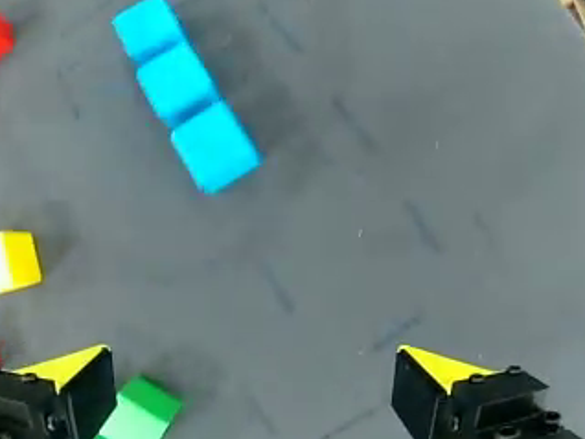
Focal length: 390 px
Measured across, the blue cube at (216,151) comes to 3.0 centimeters.
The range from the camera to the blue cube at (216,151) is 17.6 centimeters.
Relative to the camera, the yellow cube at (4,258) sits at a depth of 17.5 centimeters.
